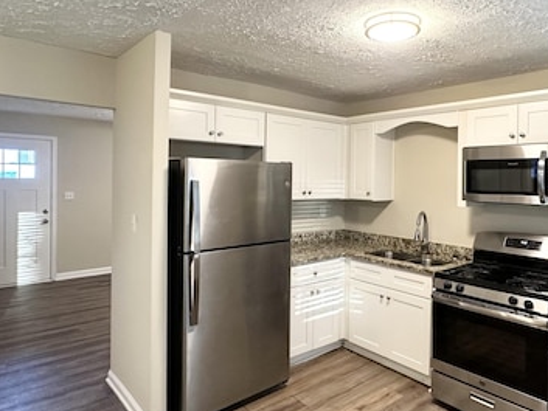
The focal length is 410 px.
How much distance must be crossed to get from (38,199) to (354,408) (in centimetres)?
539

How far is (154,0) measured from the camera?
6.75 feet

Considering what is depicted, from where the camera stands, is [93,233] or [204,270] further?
[93,233]

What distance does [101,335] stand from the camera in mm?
4353

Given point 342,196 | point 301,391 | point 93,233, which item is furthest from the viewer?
point 93,233

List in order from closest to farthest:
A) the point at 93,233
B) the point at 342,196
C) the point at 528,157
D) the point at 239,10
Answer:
the point at 239,10
the point at 528,157
the point at 342,196
the point at 93,233

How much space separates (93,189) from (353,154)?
4456mm

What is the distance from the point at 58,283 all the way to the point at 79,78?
4304 mm

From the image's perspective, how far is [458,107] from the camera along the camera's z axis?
118 inches

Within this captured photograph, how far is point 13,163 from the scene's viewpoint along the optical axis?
6070 mm

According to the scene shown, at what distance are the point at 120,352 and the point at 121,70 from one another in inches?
79.2

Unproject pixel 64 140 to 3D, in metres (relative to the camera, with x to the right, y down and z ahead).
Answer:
(-3.03, -0.99, 6.41)

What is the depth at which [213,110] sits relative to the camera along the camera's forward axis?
3.16 meters

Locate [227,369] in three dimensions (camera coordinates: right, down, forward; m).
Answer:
(-0.28, 1.07, 2.80)

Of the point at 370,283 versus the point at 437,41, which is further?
the point at 370,283

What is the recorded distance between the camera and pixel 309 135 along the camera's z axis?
375cm

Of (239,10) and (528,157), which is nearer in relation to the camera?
(239,10)

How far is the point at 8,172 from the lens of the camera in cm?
605

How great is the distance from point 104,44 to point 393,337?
298 cm

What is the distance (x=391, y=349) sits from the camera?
328cm

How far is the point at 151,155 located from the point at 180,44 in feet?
2.58

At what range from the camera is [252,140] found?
3.40 m

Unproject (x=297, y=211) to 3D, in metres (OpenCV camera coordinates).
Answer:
(0.26, 0.05, 4.14)
